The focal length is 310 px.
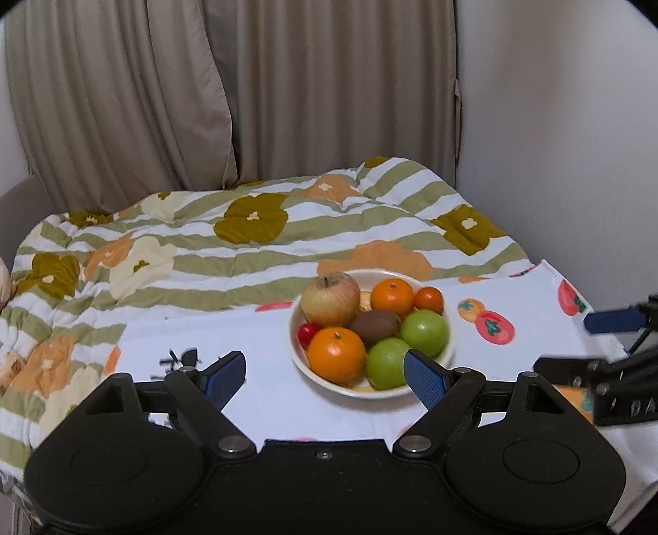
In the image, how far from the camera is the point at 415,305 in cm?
36.0

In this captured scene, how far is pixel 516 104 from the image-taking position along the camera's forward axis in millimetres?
812

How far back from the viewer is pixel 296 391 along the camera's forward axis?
0.324m

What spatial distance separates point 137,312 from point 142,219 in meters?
0.619

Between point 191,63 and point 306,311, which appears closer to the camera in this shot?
point 306,311

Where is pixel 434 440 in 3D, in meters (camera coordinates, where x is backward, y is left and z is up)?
(-0.062, -0.026, -0.036)

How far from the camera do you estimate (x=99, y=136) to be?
1023mm

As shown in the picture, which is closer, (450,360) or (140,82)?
(450,360)

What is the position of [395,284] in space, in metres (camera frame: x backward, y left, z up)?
(-0.375, -0.088, 0.001)

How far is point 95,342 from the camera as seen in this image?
64.5 centimetres

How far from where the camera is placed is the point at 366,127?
4.113ft

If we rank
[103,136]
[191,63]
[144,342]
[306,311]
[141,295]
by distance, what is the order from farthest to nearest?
[103,136]
[191,63]
[141,295]
[144,342]
[306,311]

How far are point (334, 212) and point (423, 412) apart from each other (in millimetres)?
729

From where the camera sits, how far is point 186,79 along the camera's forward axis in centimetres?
88.2

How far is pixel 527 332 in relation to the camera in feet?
1.167

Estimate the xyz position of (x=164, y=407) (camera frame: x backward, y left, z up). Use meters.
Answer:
(-0.087, 0.054, -0.041)

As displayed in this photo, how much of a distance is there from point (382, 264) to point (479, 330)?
0.427 meters

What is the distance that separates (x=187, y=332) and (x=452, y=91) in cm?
140.1

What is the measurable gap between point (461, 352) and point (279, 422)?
230 millimetres

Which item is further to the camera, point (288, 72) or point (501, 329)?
point (288, 72)

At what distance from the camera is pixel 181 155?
3.700 feet

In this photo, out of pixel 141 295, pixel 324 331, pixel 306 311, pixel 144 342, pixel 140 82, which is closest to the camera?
pixel 324 331

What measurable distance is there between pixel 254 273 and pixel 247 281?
33 millimetres
